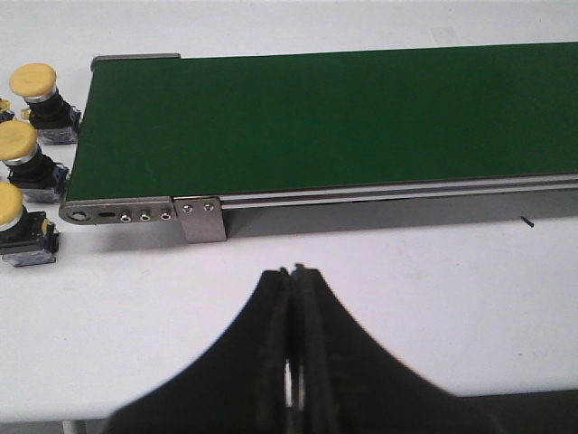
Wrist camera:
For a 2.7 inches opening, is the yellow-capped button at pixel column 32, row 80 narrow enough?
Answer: yes
